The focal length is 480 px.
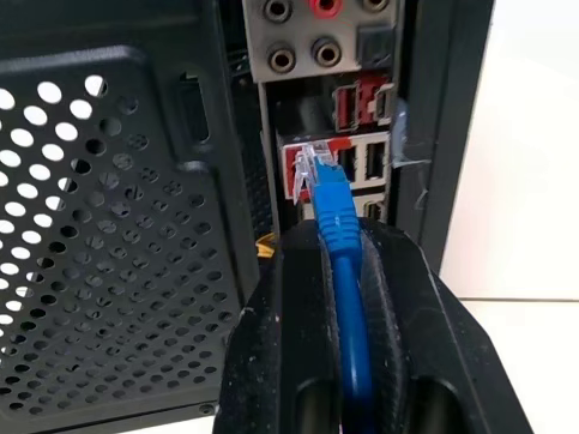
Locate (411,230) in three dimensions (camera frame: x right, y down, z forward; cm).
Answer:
(4.2, 0.5, 16.3)

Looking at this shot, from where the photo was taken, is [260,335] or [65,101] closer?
[260,335]

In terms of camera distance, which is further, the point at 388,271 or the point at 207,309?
the point at 207,309

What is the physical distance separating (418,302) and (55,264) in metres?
0.12

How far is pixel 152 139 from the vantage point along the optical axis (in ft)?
0.40

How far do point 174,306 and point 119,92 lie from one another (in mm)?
82

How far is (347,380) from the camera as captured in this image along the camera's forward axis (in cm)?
6.9

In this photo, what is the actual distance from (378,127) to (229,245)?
0.195 feet

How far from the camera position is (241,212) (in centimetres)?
14.7

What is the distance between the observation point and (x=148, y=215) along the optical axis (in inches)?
5.40

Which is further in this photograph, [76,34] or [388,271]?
[76,34]

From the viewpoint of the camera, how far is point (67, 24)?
0.10 meters

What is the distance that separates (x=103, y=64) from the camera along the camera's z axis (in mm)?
105

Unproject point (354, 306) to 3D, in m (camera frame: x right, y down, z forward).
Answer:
(0.010, 0.014, 0.076)

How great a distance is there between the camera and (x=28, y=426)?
0.19 meters

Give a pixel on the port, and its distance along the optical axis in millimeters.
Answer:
[293, 158], 135 millimeters

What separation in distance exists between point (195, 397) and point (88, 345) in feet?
0.19

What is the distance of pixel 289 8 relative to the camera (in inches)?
4.22
